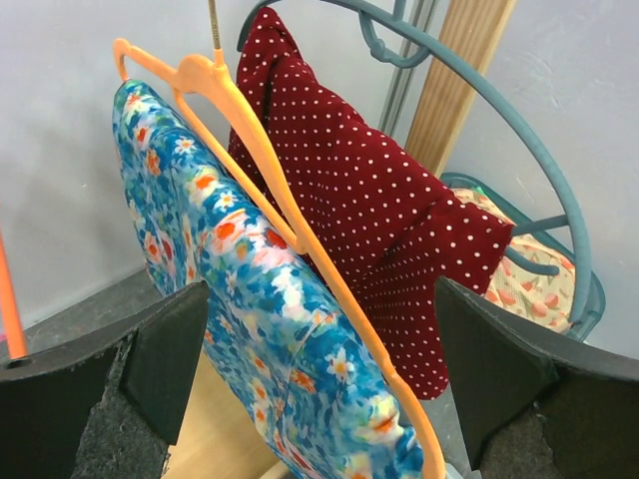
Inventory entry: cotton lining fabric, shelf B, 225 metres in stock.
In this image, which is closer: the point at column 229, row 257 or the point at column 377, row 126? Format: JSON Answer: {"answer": "point at column 229, row 257"}
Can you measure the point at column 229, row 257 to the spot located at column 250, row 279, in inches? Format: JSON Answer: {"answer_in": 0.9}
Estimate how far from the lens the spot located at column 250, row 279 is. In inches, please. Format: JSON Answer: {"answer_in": 10.5}
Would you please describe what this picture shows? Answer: A blue floral fabric item hangs on an orange hanger beside a dark red polka-dot one on a grey-blue hanger, with a gripper's dark fingers in the foreground.
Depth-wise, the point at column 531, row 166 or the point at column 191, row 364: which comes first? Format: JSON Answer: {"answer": "point at column 191, row 364"}
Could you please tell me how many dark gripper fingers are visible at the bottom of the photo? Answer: Two
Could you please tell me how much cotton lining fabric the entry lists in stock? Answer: 225 metres
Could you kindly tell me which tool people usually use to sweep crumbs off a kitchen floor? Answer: A broom
